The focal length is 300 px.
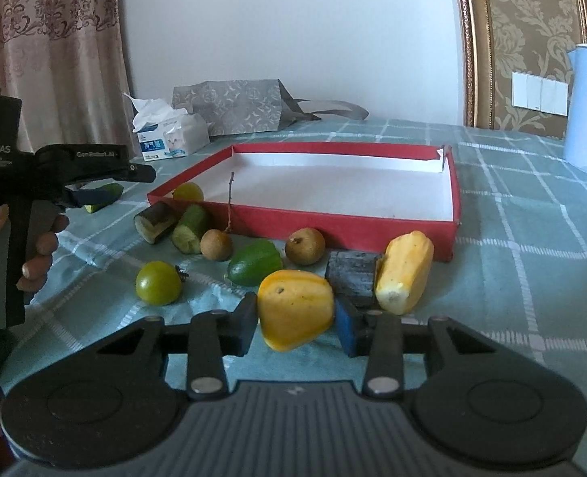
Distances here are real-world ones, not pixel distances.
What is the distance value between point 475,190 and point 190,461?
35.9 centimetres

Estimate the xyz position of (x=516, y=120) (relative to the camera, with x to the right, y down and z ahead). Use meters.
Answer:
(0.554, -0.286, 0.554)

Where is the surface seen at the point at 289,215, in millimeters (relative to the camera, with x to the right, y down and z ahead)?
(-3, -18, 239)

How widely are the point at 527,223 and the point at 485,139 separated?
0.324m

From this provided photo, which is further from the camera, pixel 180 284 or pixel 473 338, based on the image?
pixel 180 284

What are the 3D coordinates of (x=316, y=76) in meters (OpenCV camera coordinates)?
(0.065, -0.472, 0.790)

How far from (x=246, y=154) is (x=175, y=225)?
188mm

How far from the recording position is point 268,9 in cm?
71.6

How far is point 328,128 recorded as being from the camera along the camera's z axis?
1.959ft

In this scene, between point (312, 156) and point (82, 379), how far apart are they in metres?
0.390

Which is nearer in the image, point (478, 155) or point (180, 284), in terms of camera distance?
point (180, 284)

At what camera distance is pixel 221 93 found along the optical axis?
1.992ft

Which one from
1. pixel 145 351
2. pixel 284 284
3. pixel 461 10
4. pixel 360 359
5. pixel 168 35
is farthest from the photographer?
pixel 168 35

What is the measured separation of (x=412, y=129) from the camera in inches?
21.56

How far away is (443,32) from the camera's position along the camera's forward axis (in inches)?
22.93

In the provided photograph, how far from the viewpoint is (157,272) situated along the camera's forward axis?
0.648 ft

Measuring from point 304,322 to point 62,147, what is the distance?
21.6cm

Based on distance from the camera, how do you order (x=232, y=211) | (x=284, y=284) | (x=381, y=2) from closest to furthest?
(x=284, y=284), (x=232, y=211), (x=381, y=2)

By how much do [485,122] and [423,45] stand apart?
10.42 inches

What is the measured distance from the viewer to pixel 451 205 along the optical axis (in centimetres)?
25.2

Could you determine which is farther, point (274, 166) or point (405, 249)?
point (274, 166)

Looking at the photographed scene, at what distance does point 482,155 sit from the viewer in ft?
1.303

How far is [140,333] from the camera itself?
7.9 centimetres
